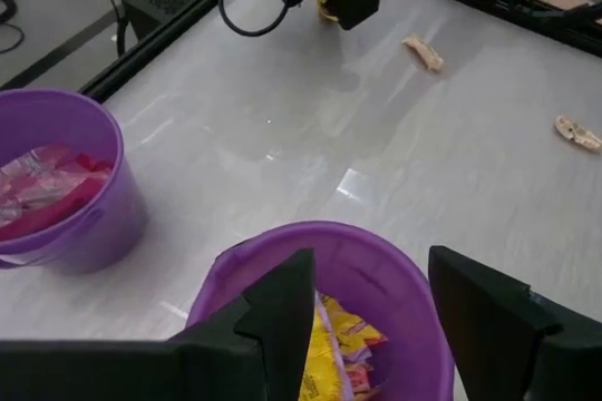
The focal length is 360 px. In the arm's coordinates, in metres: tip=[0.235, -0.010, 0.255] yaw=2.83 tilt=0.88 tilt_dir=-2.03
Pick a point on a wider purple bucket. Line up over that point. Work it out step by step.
Wider purple bucket: pixel (369, 276)
Going straight down, the gripper lands at: (298, 362)
Gap right in the picture ≈ 0.045 m
Gap up in the picture ≈ 0.053 m
Picture right, in the arm's axes = (cos(yaw), sin(yaw)) = (cos(2.83), sin(2.83)) = (-0.952, 0.307)
Picture up, in the arm's axes = (-sin(yaw), cos(yaw)) = (-0.307, -0.952)
Move = gap right × picture right + gap up × picture up = 0.045 × (-0.952, 0.307) + 0.053 × (-0.307, -0.952) = (-0.059, -0.037) m
New position = tip + move = (0.235, -0.010) + (-0.059, -0.037) = (0.176, -0.047) m
Length of the move = √((-0.059)² + (-0.037)²) = 0.070 m
Lined up to begin with (within 0.02 m)? 0.070 ≥ 0.02, so no
